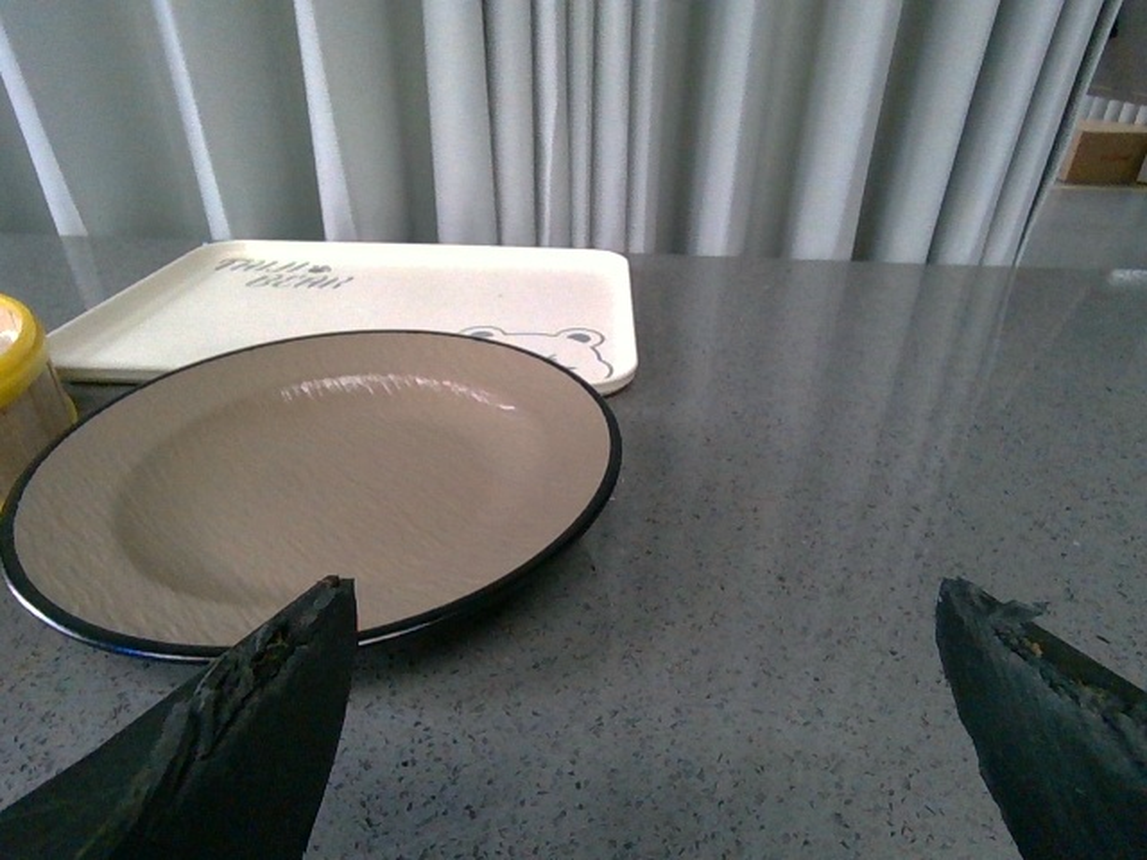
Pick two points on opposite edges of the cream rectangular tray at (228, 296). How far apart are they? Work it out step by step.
Real size ≈ 39.1 cm
Edge pixels: (94, 309), (632, 321)
Size in pixels = √((632 − 94)² + (321 − 309)²) = 538 px
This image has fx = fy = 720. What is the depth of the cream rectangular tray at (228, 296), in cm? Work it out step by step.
Depth = focal length × real size / size in pixels = 720 × 39.1 / 538 = 52.3 cm
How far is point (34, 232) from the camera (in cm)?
74.8
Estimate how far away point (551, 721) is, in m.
0.234
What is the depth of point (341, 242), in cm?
71.3
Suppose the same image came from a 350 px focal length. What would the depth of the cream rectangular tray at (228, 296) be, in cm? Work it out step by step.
Depth = focal length × real size / size in pixels = 350 × 39.1 / 538 = 25.4 cm
